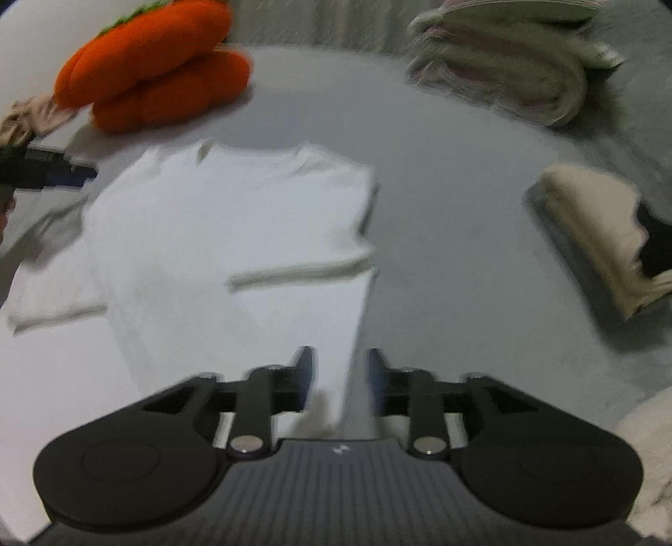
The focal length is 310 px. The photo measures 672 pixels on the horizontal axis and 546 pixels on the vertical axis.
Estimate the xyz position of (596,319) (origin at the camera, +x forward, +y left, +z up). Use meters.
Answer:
(0.217, -0.239, -0.038)

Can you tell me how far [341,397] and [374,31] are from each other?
1.93 metres

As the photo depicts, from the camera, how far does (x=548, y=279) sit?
249 millimetres

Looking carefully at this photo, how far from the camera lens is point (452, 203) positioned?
313 millimetres

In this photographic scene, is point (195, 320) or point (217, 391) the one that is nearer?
point (217, 391)

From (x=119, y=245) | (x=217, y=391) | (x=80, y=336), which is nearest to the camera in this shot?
(x=217, y=391)

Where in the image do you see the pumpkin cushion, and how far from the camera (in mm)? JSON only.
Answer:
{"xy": [155, 63], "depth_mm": 296}

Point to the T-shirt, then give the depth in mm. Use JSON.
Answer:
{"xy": [235, 234], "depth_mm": 254}

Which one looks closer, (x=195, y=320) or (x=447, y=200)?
(x=195, y=320)

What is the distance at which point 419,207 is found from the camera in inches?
11.92

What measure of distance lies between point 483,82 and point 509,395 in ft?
2.69

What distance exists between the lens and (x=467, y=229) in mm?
285

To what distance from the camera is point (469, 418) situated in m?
0.07

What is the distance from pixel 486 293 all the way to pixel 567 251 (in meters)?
0.12

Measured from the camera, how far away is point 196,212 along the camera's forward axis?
0.27m

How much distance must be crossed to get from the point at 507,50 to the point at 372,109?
0.44m

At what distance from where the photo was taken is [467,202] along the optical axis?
12.51 inches

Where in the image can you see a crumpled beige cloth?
[30,117]

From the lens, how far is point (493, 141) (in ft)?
1.51

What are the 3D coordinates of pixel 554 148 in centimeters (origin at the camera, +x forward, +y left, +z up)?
(49.9, -44.8, 27.4)
